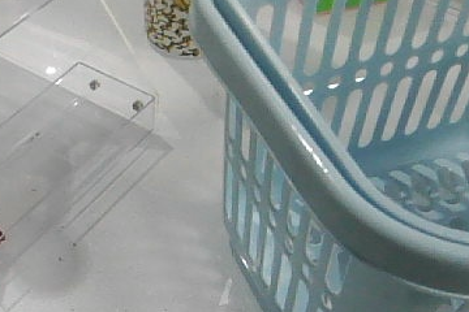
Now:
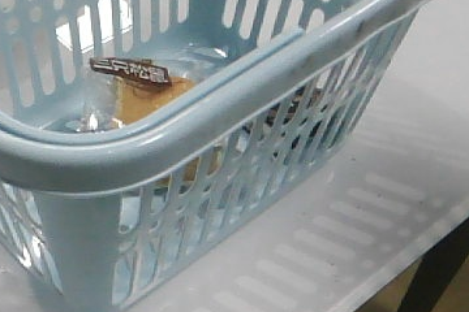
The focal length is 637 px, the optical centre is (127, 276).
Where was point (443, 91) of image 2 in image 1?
out of view
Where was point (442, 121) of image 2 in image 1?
out of view
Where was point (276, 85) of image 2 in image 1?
out of view
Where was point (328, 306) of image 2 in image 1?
out of view
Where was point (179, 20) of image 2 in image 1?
out of view
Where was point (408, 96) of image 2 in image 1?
out of view
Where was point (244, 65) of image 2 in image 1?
out of view
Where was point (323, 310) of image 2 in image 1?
out of view
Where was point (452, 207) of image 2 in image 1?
out of view
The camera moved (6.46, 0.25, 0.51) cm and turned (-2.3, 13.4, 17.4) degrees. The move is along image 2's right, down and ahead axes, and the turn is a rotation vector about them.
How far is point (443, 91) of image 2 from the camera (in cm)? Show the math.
Same point in image 1: out of view, so can't triangulate
Depth ≈ 51.1 cm
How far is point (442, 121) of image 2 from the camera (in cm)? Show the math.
Same point in image 1: out of view, so can't triangulate
Depth ≈ 49.3 cm
